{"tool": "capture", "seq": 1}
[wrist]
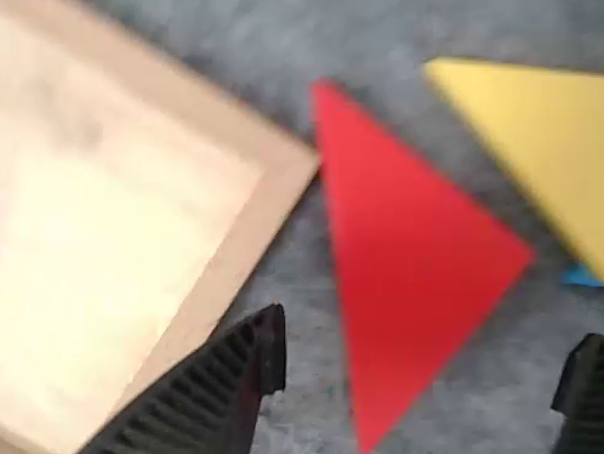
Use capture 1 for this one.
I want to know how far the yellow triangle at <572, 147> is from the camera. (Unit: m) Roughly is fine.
0.13
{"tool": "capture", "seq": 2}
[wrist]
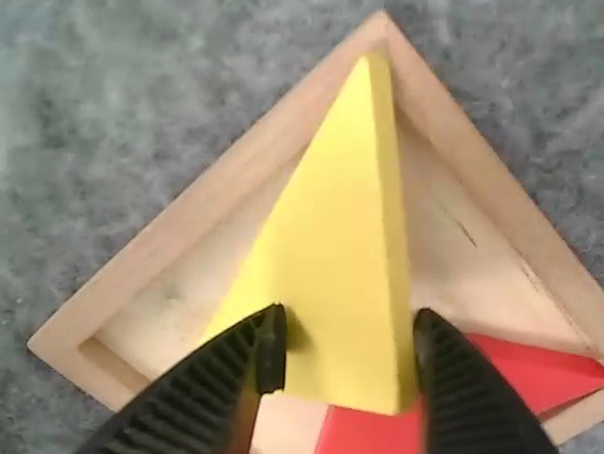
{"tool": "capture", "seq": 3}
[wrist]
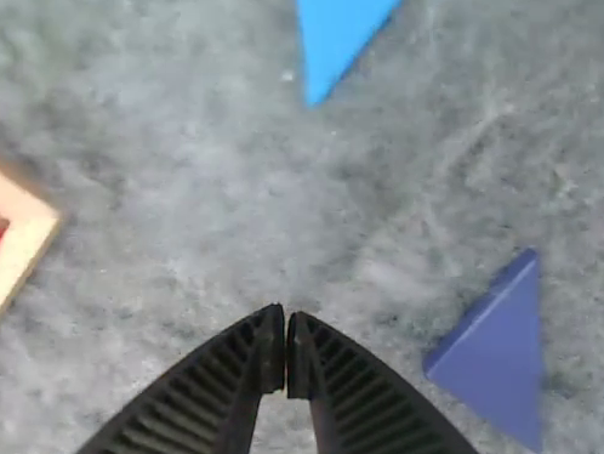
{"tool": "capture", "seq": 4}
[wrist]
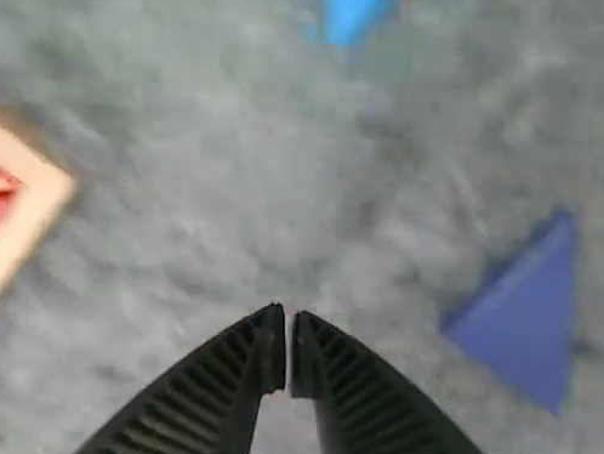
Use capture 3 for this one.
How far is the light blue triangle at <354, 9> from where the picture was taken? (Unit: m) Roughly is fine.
0.13
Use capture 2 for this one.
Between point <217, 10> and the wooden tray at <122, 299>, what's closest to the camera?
point <217, 10>
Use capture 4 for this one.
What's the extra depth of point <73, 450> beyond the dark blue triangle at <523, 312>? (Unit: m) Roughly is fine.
0.03
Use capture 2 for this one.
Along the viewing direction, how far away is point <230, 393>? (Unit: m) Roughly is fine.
0.10
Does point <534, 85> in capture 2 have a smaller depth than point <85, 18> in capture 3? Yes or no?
Yes.
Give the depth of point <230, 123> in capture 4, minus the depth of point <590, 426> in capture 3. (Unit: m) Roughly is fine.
-0.03
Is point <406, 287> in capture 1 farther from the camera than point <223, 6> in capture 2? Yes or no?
Yes.
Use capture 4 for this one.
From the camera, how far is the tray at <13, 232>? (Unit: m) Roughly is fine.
0.15
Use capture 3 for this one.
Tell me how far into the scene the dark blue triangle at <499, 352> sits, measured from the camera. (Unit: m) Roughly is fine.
0.16
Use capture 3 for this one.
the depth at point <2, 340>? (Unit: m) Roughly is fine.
0.17
